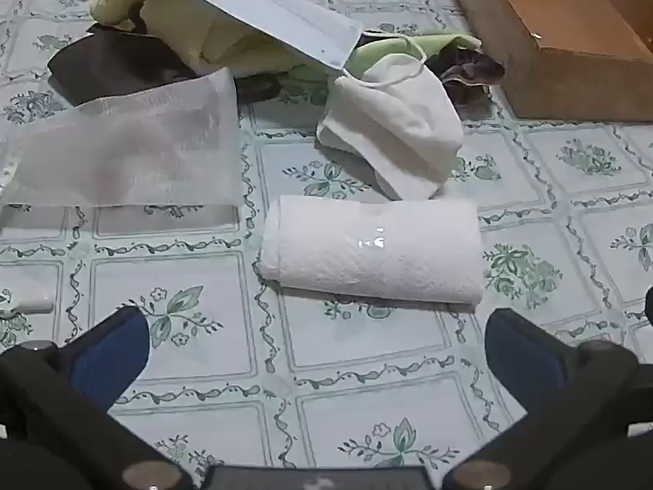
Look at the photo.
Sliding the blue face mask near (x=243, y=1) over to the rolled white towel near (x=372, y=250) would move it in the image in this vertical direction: down.
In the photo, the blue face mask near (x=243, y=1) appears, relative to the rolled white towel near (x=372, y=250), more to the left.
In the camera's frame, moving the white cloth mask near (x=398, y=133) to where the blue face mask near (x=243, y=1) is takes 9.7cm left, 8.9cm up and 1.9cm forward.
